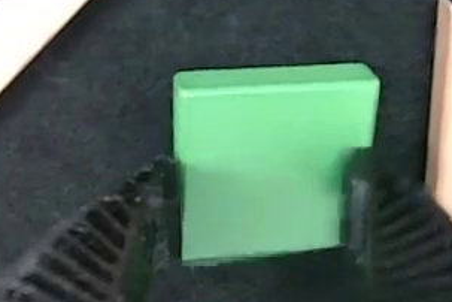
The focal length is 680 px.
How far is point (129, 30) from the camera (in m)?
0.125
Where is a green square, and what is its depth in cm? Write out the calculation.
Position in the image: (266, 136)
Edges: (274, 68), (283, 253)
Apparent span = sqrt((283 - 274)^2 + (253 - 68)^2) = 185 px
Real span ≈ 3.8 cm
Distance = focal length * real span / apparent span = 680 * 3.8 / 185 = 14.0 cm
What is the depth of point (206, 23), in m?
0.125
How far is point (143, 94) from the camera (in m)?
0.130
